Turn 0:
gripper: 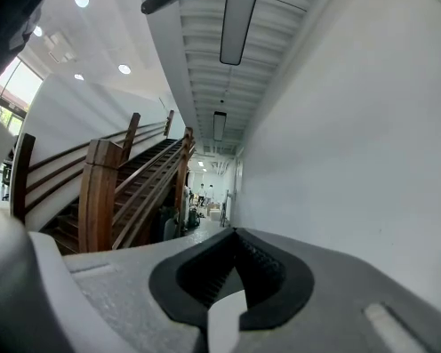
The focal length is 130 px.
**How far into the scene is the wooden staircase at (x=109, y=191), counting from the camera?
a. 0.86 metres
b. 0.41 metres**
a

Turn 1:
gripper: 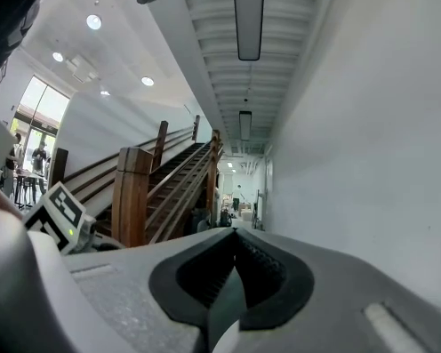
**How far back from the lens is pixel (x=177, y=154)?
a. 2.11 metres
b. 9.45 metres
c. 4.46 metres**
c

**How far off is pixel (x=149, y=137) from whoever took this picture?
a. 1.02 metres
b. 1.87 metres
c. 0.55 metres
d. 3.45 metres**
d

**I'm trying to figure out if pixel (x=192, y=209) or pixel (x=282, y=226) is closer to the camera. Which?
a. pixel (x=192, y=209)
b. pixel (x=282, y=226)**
b

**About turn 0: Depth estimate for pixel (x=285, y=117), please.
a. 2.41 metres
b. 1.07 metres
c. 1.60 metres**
b

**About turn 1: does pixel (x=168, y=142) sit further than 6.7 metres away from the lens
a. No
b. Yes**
a

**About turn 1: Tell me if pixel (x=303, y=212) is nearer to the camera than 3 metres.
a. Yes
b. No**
a

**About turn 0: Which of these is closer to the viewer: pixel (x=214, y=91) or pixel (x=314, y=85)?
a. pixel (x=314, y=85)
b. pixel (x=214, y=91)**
a

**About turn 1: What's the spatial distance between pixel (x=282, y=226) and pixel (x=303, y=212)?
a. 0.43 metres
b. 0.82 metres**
b

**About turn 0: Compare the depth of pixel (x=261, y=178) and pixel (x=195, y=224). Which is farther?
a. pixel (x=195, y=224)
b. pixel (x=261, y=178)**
a

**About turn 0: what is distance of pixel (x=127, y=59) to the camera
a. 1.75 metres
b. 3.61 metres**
a

